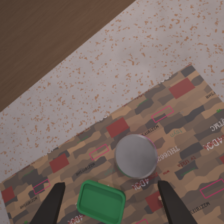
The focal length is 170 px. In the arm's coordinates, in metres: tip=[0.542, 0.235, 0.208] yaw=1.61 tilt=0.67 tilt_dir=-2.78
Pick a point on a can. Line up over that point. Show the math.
Can: pixel (136, 156)
Where the gripper would land if lowered vertically: (137, 155)
Gap right in the picture ≈ -0.002 m
Gap up in the picture ≈ -0.001 m
Picture right, in the arm's axes = (cos(yaw), sin(yaw)) = (cos(1.61), sin(1.61)) = (-0.039, 0.999)
Picture up, in the arm's axes = (-sin(yaw), cos(yaw)) = (-0.999, -0.039)
Move = gap right · picture right + gap up · picture up = -0.002 · (-0.039, 0.999) + (-0.001) · (-0.999, -0.039) = (0.001, -0.002) m
New position = tip + move = (0.542, 0.235) + (0.001, -0.002) = (0.543, 0.233) m
Length of the move = √(0.001² + (-0.002)²) = 0.002 m
Lined up before the move (within 0.02 m)? 0.002 < 0.02, so yes
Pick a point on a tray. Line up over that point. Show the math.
Tray: pixel (101, 202)
Where the gripper would land if lowered vertically: (137, 155)
Gap right in the picture ≈ -0.084 m
Gap up in the picture ≈ -0.098 m
Picture right, in the arm's axes = (cos(yaw), sin(yaw)) = (cos(1.61), sin(1.61)) = (-0.039, 0.999)
Picture up, in the arm's axes = (-sin(yaw), cos(yaw)) = (-0.999, -0.039)
Move = gap right · picture right + gap up · picture up = -0.084 · (-0.039, 0.999) + (-0.098) · (-0.999, -0.039) = (0.101, -0.080) m
New position = tip + move = (0.542, 0.235) + (0.101, -0.080) = (0.643, 0.155) m
Length of the move = √(0.101² + (-0.080)²) = 0.129 m
Lined up before the move (within 0.02 m)? 0.129 ≥ 0.02, so no
